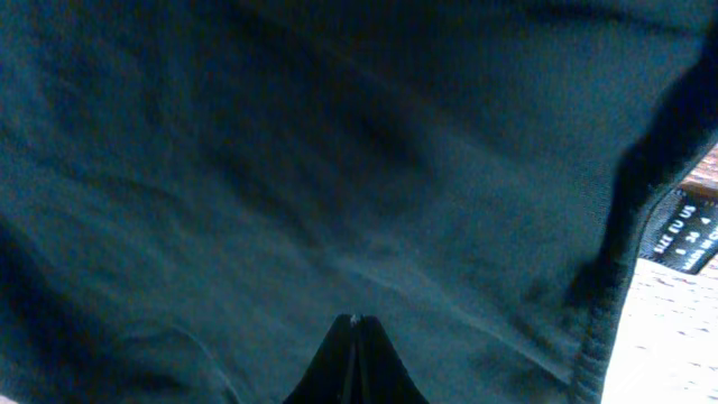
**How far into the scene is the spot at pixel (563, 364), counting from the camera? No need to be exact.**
Roughly 11 cm from the viewpoint.

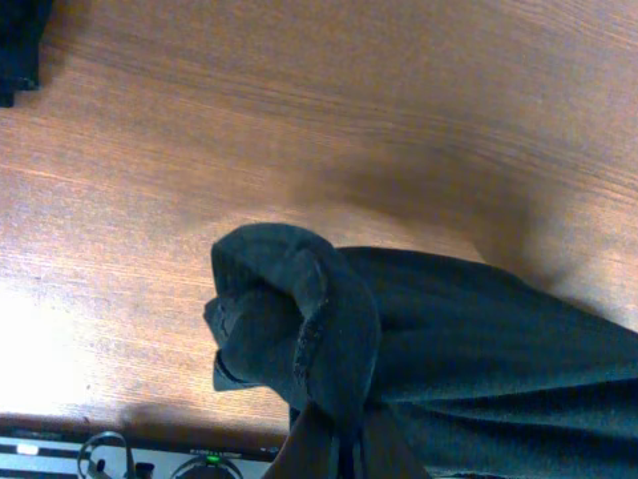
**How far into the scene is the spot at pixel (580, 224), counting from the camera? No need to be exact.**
Roughly 46 cm from the viewpoint.

